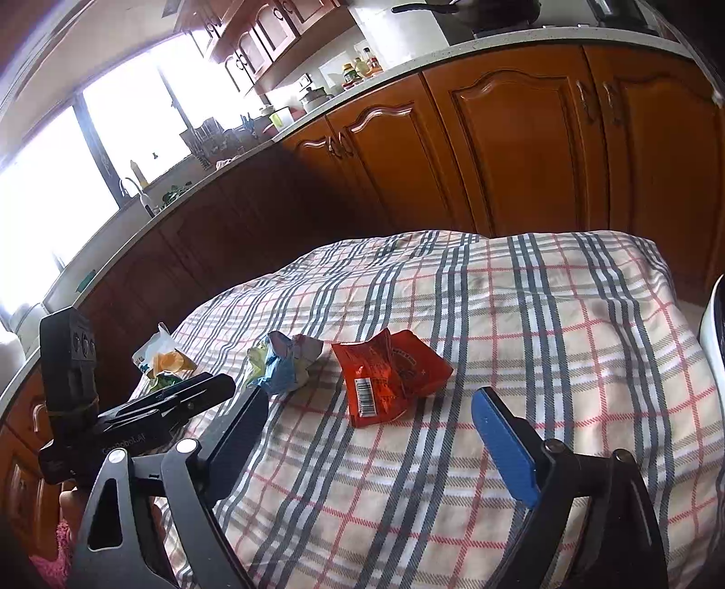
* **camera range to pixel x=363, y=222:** 113.5 centimetres
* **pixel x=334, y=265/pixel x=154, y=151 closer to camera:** pixel x=334, y=265
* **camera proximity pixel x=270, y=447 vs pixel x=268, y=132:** pixel x=270, y=447
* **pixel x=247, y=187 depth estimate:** 108.8 centimetres
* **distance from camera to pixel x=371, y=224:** 112.0 centimetres
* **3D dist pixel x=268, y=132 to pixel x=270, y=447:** 167.3 centimetres
